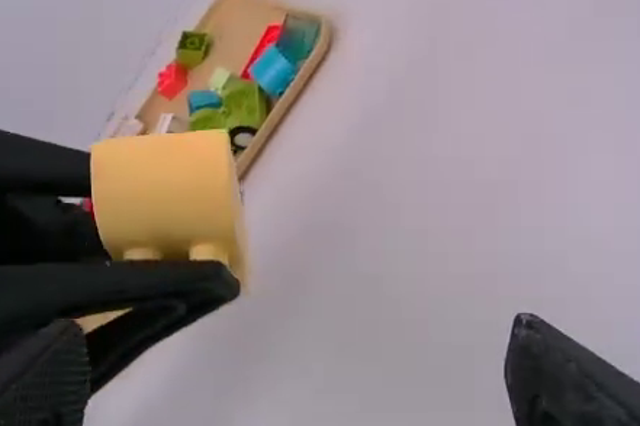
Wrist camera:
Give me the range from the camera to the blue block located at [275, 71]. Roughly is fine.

About 49 centimeters

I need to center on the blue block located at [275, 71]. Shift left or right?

Left

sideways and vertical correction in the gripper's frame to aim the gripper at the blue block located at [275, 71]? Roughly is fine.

Left 2 centimeters; down 9 centimeters

